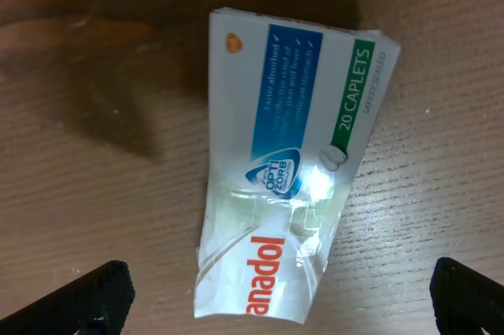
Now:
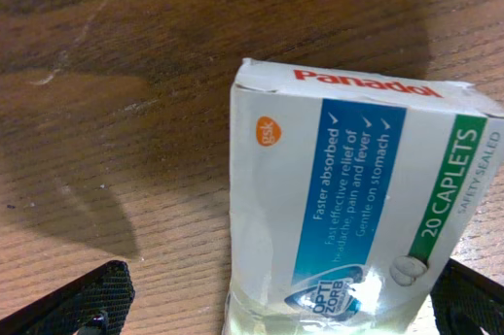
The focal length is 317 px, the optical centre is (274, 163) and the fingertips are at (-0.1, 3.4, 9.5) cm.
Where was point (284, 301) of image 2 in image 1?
[245, 176]
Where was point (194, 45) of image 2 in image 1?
[190, 1]
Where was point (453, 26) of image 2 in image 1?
out of view
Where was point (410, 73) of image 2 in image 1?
[344, 26]
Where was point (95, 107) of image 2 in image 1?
[117, 46]
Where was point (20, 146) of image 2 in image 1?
[58, 75]
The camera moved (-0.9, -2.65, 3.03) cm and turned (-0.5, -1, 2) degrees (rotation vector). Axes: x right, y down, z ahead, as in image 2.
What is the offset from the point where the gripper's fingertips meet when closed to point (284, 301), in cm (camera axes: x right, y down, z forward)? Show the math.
Same point in image 1: (245, 176)
Lens distortion: small
With the camera's turn undone = (245, 176) rotated by (0.5, 1, -2) degrees = (251, 174)
Shift in y = 174 - 301 = -127 px
Pixels from centre = 174 - 163 = 11 px
Depth = (focal length · move down - pixels from centre · move ahead) / shift = (317 · (-2.65) - 11 · 3.03) / (-127) = (-840.05 - 33.33) / (-127) = -873.38 / (-127) = 6.9 cm
Right of the camera = (x - centre x) · depth / focal length = (284 - 274) · 6.9 / 317 = 0.2 cm
Down from the camera = (y - centre y) · depth / focal length = (301 - 163) · 6.9 / 317 = 3.0 cm
From the fingertips = (right, down, depth) - fingertips = (0.2, 3.0, 6.9) - (-0.1, 3.4, 9.5) = (0.3, -0.4, -2.6) cm
If I closed now, would that point be between the fingertips? maybe
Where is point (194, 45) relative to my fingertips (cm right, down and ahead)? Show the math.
Same point in image 1: (190, 1)
Lens distortion: small
With the camera's turn undone = (190, 1) rotated by (0.5, 1, -2) degrees = (190, 1)
Shift in y = 1 - 45 = -44 px
Pixels from centre = 1 - 163 = -162 px
Depth = (focal length · move down - pixels from centre · move ahead) / shift = (317 · (-2.65) - (-162) · 3.03) / (-44) = (-840.05 - (-490.86)) / (-44) = -349.19 / (-44) = 7.9 cm
Right of the camera = (x - centre x) · depth / focal length = (194 - 274) · 7.9 / 317 = -2.0 cm
Down from the camera = (y - centre y) · depth / focal length = (45 - 163) · 7.9 / 317 = -2.9 cm
From the fingertips = (right, down, depth) - fingertips = (-2.0, -2.9, 7.9) - (-0.1, 3.4, 9.5) = (-1.9, -6.3, -1.6) cm
If I closed now, would that point be between the fingertips? no
